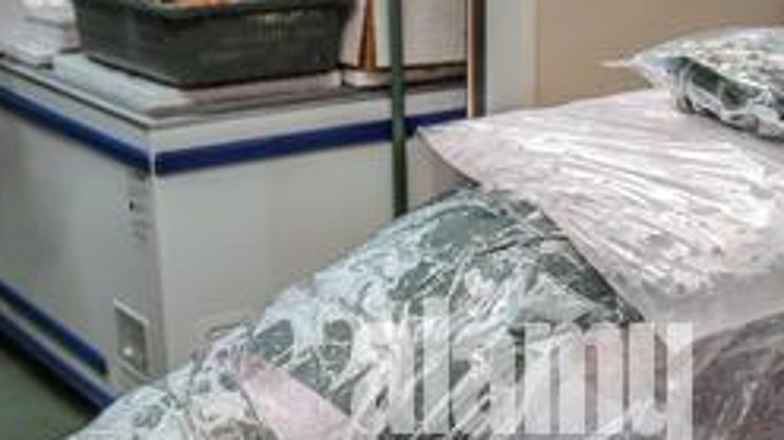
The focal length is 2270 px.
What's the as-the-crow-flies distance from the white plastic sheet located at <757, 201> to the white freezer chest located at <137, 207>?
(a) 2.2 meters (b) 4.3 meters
a
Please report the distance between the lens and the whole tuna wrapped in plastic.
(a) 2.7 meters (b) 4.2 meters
a
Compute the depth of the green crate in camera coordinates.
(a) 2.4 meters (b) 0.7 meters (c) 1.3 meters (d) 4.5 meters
d
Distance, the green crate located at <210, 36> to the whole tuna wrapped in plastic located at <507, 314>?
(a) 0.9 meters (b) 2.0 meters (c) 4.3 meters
b
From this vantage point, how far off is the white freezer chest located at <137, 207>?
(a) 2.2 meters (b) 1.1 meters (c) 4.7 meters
c
